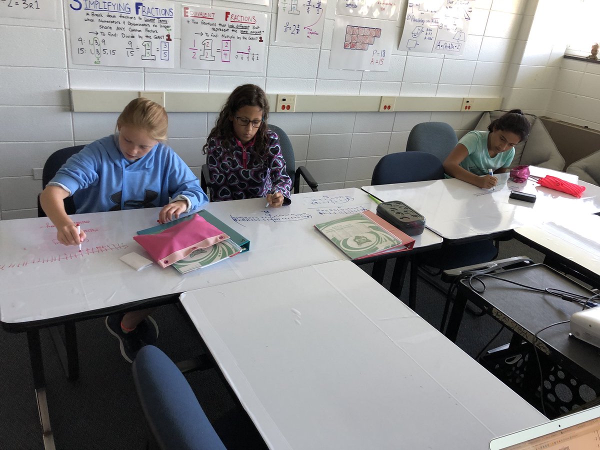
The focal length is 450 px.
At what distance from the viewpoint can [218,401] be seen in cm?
173

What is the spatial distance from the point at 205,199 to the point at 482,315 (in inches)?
65.2

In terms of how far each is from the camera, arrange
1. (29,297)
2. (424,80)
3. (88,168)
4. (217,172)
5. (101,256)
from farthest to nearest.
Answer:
(424,80) → (217,172) → (88,168) → (101,256) → (29,297)

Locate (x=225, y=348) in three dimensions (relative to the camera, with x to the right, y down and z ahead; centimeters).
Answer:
(-17, 28, 102)

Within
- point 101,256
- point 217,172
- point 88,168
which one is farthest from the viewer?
point 217,172

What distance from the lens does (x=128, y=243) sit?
138cm

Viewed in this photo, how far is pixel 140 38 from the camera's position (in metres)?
2.27

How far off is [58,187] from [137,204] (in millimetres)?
336

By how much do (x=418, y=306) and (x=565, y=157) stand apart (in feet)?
7.04

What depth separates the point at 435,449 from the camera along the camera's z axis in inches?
33.3

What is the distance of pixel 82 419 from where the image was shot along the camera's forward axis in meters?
1.59

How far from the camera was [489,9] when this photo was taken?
3281mm

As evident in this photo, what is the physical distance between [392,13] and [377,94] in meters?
0.52

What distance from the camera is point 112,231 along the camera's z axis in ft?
4.74

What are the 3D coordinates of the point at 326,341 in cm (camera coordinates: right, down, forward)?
(6, 28, 109)

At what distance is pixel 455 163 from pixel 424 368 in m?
1.67

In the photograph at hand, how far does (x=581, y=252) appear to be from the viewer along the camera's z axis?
1.74 metres

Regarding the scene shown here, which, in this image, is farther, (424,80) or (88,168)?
(424,80)

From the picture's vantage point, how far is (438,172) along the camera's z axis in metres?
2.46

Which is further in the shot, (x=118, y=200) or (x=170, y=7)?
(x=170, y=7)

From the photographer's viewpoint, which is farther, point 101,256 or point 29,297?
point 101,256

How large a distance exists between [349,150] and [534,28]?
1.72 metres

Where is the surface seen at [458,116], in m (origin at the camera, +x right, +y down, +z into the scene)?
(1.27, -0.87, 3.62)
